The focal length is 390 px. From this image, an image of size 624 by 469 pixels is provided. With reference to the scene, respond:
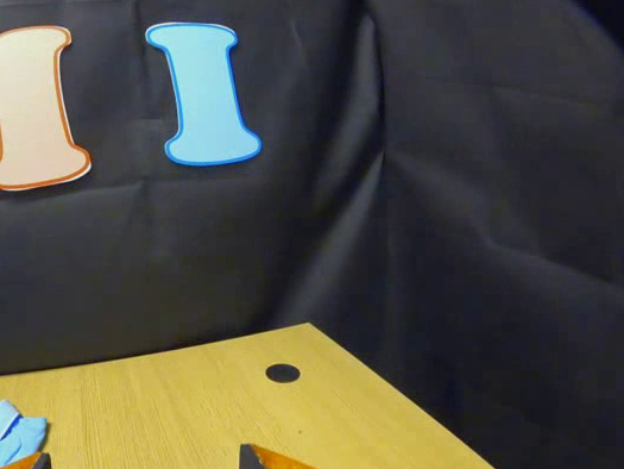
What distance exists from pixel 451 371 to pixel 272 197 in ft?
1.937

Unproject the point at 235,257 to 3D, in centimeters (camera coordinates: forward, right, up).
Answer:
(64.3, -13.1, -4.5)

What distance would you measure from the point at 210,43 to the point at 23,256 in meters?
0.519

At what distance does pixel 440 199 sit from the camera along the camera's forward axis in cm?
80.6

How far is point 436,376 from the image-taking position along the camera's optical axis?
82.7 centimetres

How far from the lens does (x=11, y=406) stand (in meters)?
0.338

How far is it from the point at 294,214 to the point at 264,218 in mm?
69

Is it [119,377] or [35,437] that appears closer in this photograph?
[35,437]

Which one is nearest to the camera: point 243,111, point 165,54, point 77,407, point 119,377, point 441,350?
point 77,407

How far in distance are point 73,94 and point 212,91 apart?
22.7 centimetres

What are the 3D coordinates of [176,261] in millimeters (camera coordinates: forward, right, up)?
(573, -214, -47)

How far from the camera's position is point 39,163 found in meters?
0.424

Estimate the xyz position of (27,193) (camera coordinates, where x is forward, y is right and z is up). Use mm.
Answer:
(415, -379, 81)

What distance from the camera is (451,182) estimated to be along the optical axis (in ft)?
2.568

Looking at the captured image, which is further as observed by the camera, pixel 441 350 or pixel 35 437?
pixel 441 350

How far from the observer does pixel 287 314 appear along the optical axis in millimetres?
751

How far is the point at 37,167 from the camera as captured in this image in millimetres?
422

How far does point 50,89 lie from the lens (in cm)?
42.5

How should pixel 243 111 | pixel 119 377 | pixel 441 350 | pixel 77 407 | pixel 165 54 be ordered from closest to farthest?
1. pixel 77 407
2. pixel 119 377
3. pixel 165 54
4. pixel 243 111
5. pixel 441 350

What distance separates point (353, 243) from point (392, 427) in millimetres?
469

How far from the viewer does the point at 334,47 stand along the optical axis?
30.47 inches

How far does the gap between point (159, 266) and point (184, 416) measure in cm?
26.7

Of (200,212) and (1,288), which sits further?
(200,212)
